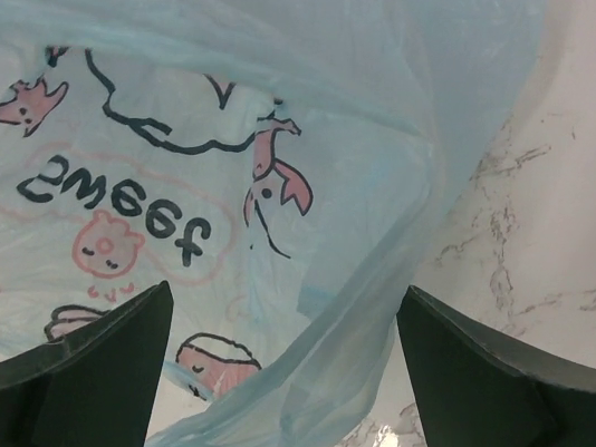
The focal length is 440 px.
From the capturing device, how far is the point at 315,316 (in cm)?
24.8

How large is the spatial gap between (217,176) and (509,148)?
165 mm

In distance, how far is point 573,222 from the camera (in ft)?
0.768

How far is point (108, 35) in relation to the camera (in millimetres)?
270

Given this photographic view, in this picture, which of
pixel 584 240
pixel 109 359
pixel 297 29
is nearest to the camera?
pixel 109 359

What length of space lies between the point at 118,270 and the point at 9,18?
0.181 metres

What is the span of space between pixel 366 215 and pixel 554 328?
0.117 meters

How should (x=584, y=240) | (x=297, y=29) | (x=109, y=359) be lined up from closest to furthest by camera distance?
1. (x=109, y=359)
2. (x=584, y=240)
3. (x=297, y=29)

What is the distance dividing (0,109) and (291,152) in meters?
0.192

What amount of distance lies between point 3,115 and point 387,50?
0.242 metres

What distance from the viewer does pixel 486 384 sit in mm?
85

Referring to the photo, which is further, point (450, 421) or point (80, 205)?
point (80, 205)

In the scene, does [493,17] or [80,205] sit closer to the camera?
[493,17]

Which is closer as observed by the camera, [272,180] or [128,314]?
[128,314]

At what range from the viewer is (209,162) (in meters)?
0.258

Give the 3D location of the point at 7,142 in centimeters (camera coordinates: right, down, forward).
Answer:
(-18.6, -5.2, 27.3)

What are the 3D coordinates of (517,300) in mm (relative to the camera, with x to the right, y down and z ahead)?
(120, 42, 238)

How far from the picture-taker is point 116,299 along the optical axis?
266 mm

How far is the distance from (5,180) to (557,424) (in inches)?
12.25

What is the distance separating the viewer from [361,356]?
0.756ft

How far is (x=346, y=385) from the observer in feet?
0.765

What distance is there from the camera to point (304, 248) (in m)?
0.255

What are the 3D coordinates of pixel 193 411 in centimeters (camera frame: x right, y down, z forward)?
(-6.8, 12.2, 27.6)
